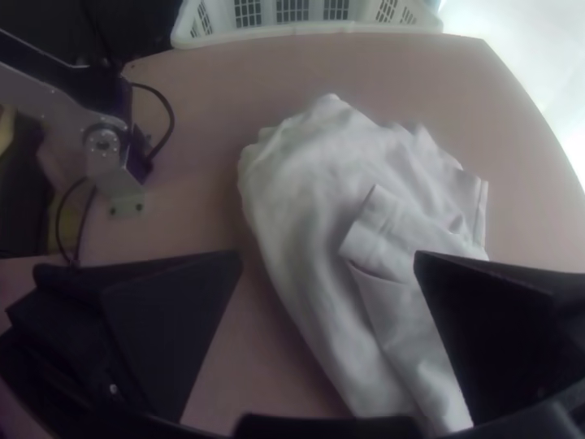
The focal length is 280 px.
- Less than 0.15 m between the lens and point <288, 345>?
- No.
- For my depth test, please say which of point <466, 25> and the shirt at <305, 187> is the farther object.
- Point <466, 25>.
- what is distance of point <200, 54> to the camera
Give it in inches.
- 15.4 in.
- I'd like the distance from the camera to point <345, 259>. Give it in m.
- 0.206 m.
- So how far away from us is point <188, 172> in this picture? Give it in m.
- 0.305 m.
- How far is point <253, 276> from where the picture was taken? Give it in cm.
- 26.1 cm.
